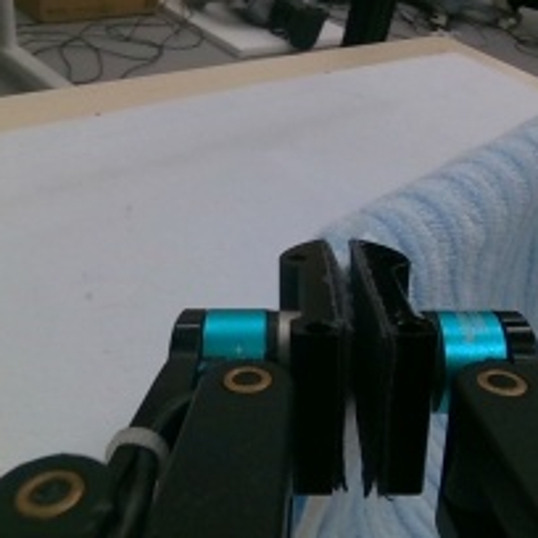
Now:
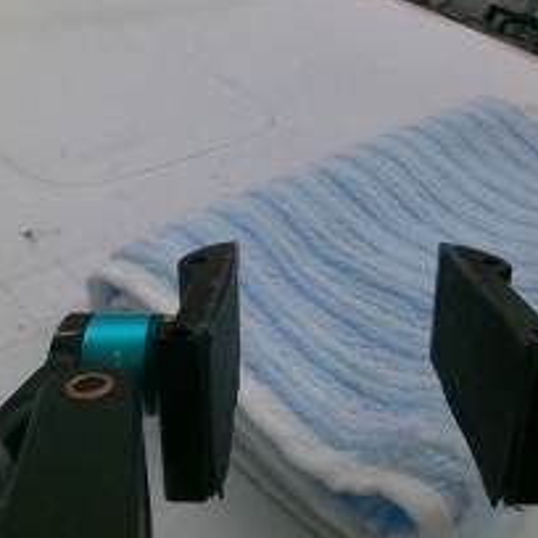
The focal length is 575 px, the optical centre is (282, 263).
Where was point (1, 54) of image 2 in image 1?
[151, 213]
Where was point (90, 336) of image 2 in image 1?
on the gripper
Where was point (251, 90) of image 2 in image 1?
hidden
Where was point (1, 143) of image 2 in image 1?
hidden
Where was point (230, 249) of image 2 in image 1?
on the gripper
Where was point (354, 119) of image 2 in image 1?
out of view
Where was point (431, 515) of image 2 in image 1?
out of view
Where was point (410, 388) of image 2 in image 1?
out of view
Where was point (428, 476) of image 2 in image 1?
out of view
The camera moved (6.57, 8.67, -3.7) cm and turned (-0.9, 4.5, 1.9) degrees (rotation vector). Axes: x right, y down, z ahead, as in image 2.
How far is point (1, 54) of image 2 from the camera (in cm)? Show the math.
Match in image 1: (151, 213)
Lens distortion: small
Corrected for the turn = (151, 213) rotated by (0.9, -4.5, -1.9) degrees = (101, 208)
Shift in y = 208 − 54 = 154 px
Pixels from centre = 208 − 263 = -55 px
Depth = (focal length × move down − pixels from centre × move ahead) / shift = (575 × 8.67 − (-55) × (-3.7)) / 154 = (4985.25 − 203.5) / 154 = 4781.75 / 154 = 31.1 cm
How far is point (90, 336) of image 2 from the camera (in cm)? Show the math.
Match in image 1: it moves with the camera, so can't triangulate
Depth by eye ≈ 8.0 cm
